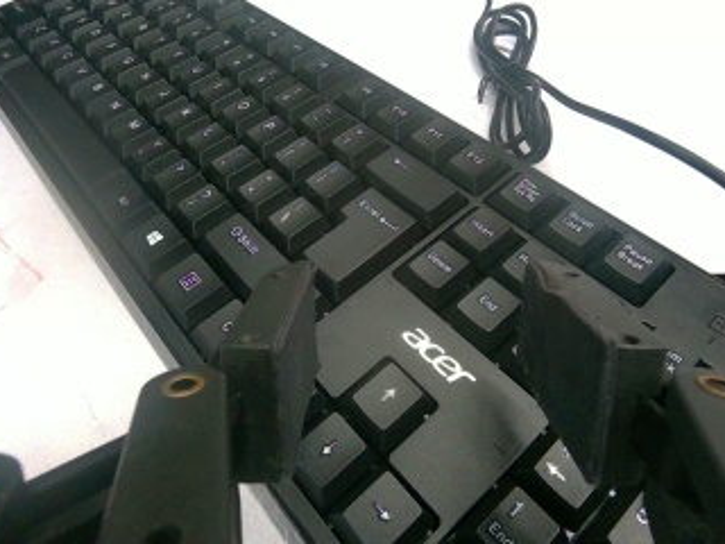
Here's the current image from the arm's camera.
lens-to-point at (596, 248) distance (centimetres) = 14.6
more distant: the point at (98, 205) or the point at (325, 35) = point at (325, 35)
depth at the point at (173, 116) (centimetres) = 19.8
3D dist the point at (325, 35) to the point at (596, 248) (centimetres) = 19.6
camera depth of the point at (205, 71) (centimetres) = 21.6
